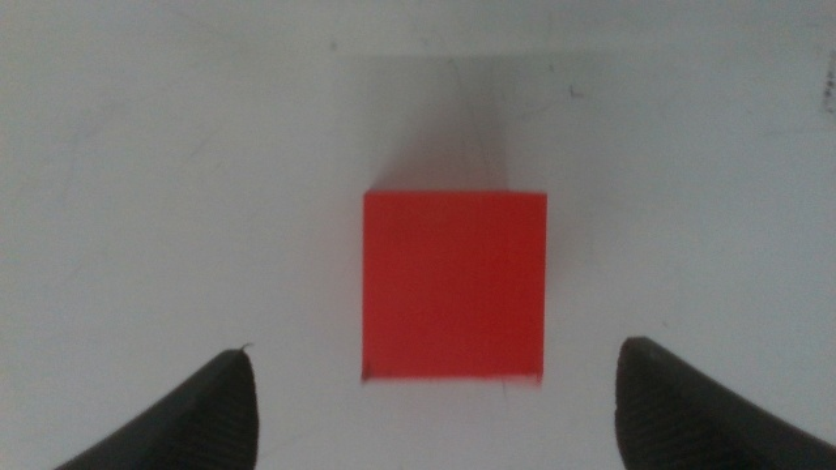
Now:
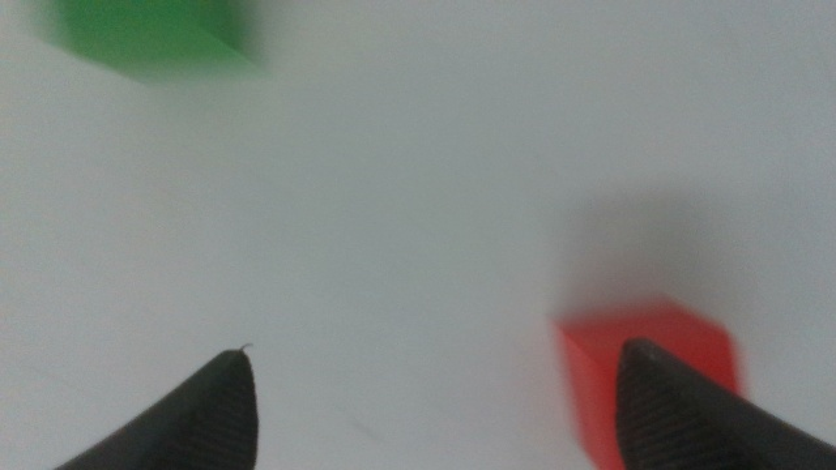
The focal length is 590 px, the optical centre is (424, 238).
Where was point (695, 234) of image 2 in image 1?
out of view
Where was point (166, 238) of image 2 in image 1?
out of view
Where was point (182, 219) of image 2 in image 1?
out of view
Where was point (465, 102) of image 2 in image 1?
out of view
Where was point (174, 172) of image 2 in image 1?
out of view
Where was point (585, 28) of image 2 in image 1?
out of view
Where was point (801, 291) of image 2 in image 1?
out of view
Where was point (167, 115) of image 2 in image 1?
out of view
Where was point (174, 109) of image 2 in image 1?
out of view
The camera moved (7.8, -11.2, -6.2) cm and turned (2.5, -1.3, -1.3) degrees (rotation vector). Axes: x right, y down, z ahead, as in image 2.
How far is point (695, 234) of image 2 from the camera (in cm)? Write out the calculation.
Same point in image 1: out of view, so can't triangulate
Depth by eye ≈ 24.4 cm
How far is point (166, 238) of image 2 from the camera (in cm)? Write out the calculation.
Same point in image 1: out of view, so can't triangulate
Depth by eye ≈ 24.6 cm
